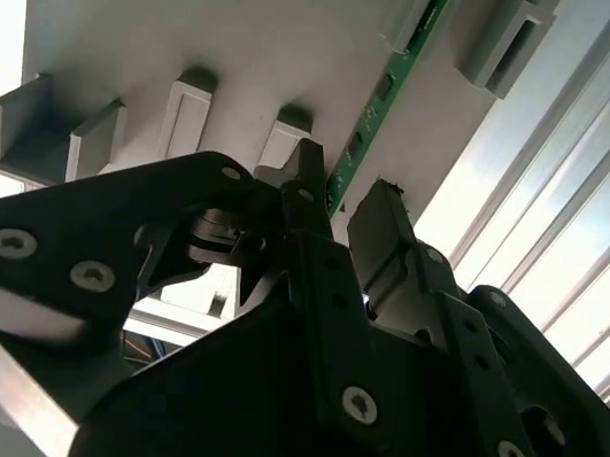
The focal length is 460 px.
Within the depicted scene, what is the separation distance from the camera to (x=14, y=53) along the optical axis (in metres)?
0.210

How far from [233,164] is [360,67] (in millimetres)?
107

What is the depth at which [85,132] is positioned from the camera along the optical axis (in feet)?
0.613

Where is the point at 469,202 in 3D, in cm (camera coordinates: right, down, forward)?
(8.8, -1.4, 24.3)

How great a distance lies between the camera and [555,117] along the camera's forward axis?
21.3 cm

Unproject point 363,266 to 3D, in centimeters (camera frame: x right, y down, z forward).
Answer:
(1.8, 1.1, 13.7)

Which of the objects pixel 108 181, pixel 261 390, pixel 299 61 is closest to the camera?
pixel 261 390

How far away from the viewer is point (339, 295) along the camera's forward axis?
86mm

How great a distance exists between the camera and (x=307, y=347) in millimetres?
74

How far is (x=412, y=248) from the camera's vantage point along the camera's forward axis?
0.411 feet

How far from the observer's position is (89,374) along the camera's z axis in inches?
2.69

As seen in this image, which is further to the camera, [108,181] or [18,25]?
[18,25]

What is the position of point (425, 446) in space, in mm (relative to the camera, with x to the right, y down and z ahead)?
(19, 34, 73)

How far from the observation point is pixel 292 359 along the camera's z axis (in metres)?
0.078

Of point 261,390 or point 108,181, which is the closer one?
point 261,390

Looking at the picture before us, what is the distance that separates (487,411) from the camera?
0.246ft

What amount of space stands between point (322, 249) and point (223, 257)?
0.028 metres

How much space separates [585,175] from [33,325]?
24.9 centimetres

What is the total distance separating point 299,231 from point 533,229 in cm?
19.8

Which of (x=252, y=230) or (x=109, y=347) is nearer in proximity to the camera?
(x=109, y=347)

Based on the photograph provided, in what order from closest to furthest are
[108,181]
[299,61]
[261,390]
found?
[261,390] < [108,181] < [299,61]

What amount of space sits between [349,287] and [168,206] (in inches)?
1.58
